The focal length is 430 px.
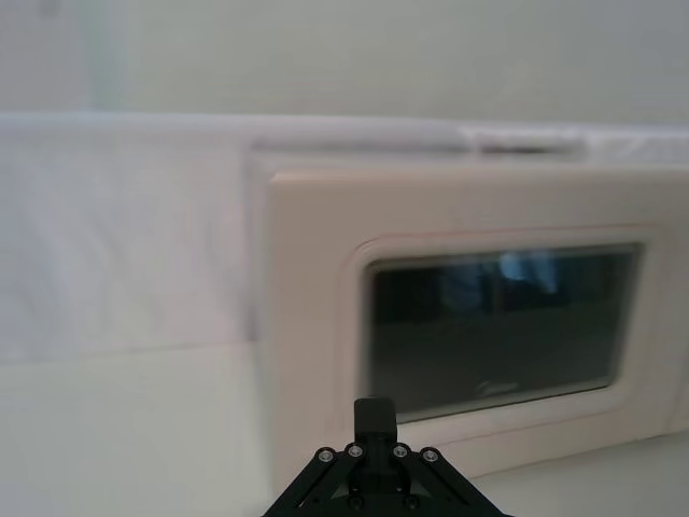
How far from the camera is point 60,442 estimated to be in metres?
0.39

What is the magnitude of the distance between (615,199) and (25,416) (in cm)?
55.8

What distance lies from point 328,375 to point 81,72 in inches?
21.05

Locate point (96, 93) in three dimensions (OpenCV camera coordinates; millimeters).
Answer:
(-332, -218, 557)

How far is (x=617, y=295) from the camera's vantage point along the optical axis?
32.4 cm

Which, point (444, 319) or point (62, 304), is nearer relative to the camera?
point (444, 319)

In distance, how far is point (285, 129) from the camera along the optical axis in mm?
517

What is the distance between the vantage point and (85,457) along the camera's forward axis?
37.4 centimetres

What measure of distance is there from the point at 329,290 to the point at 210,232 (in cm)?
32.8

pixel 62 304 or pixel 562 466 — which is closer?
pixel 562 466

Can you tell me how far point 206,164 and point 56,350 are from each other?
0.30 metres

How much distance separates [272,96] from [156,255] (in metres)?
0.27

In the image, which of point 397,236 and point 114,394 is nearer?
point 397,236

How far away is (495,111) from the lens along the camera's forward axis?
71.4cm

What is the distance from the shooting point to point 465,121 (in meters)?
0.59

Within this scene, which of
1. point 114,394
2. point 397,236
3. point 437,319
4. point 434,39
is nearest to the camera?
point 397,236

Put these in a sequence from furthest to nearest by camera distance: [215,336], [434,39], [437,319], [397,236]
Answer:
[434,39] → [215,336] → [437,319] → [397,236]

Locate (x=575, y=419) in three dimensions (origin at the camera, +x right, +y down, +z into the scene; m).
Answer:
(0.189, 0.134, 0.353)

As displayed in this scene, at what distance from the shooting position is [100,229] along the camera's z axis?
498mm

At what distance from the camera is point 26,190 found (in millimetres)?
466

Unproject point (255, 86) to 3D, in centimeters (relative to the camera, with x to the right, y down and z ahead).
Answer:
(-13.0, -24.2, 59.8)

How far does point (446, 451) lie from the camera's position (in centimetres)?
32.3

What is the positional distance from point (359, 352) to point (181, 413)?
0.867ft
